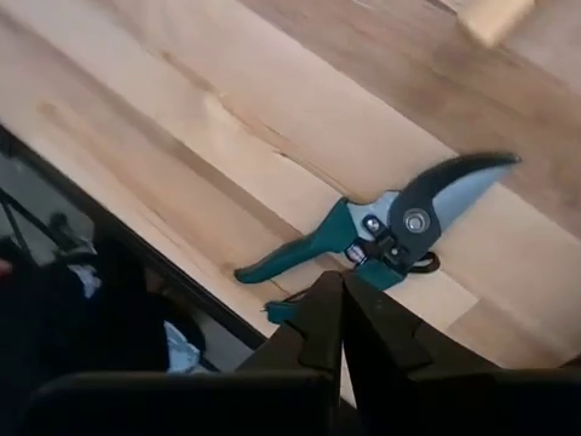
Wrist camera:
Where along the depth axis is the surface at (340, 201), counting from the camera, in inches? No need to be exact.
The surface at (340, 201) sits about 8 inches away.
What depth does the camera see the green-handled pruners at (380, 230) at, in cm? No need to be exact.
19 centimetres, roughly.
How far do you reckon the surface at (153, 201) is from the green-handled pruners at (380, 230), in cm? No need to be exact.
Somewhere around 17 centimetres.
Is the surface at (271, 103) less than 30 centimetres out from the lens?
Yes
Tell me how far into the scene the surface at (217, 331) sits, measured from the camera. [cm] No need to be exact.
Maybe 31 centimetres.
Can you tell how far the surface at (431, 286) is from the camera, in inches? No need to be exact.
Its depth is about 8 inches.
